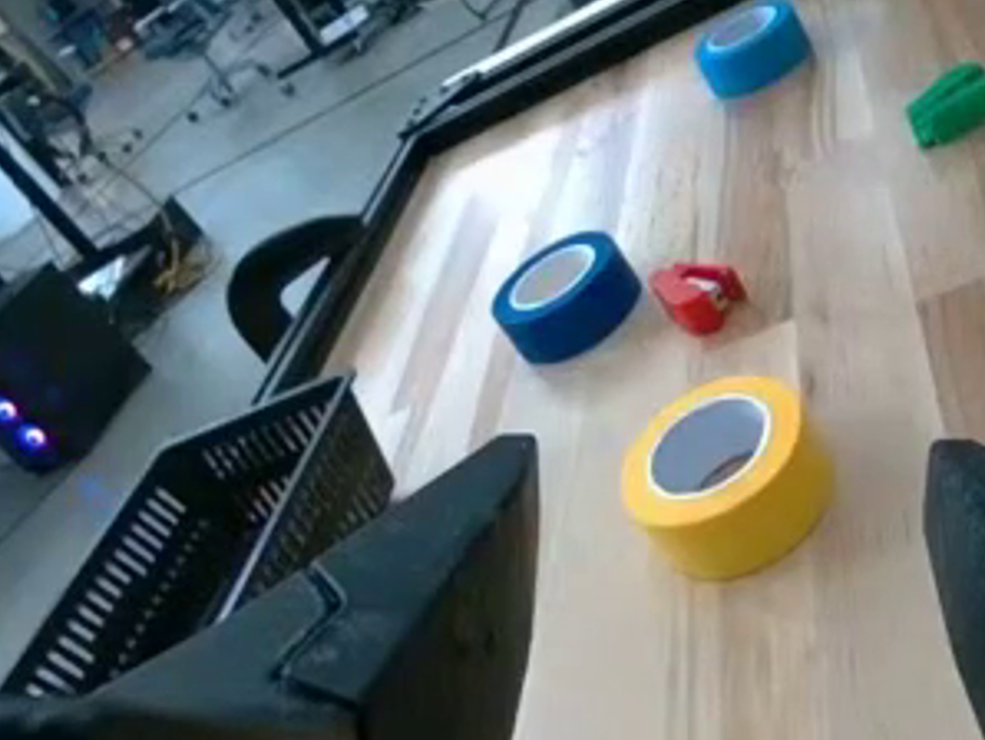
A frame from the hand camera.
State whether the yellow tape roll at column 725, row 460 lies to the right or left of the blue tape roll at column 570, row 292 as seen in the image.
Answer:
Right.
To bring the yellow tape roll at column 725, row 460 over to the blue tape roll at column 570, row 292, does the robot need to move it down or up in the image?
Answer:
Up.
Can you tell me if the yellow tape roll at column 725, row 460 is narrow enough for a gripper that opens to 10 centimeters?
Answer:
Yes.
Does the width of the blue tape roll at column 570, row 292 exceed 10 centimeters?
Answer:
No.
